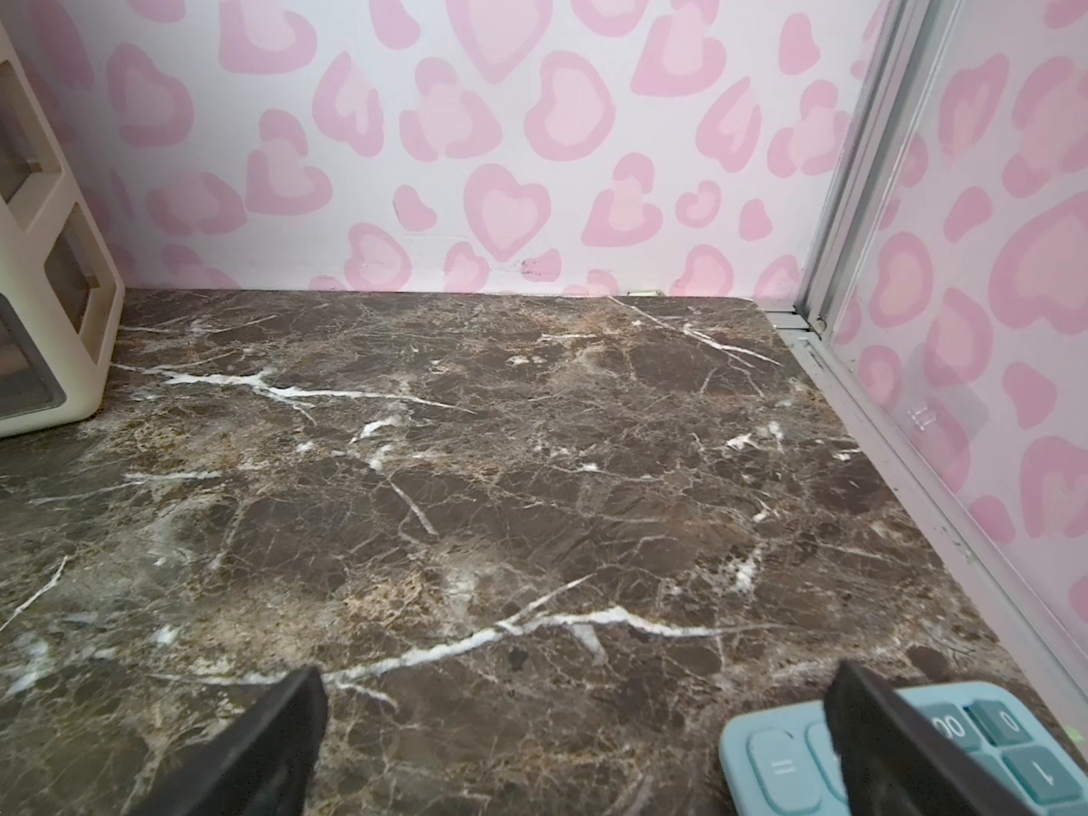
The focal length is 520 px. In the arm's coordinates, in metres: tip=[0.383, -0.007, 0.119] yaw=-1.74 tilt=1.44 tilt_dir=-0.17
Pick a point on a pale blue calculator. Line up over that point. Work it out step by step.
Pale blue calculator: pixel (785, 763)
Where the gripper would land: below the image
Gap right in the image ~ 0.075 m
Gap up in the image ~ 0.031 m
Image right, in the arm's axes = (cos(yaw), sin(yaw)) = (cos(-1.74), sin(-1.74)) = (-0.168, -0.986)
Image up, in the arm's axes = (-sin(yaw), cos(yaw)) = (0.986, -0.168)
Move = gap right * image right + gap up * image up = 0.075 * (-0.168, -0.986) + 0.031 * (0.986, -0.168) = (0.018, -0.079) m
Goal = tip + move = (0.383, -0.007) + (0.018, -0.079) = (0.401, -0.086) m
Length of the move = sqrt(0.018**2 + (-0.079)**2) = 0.081 m
Lined up already (within 0.02 m)? 0.081 >= 0.02, so no
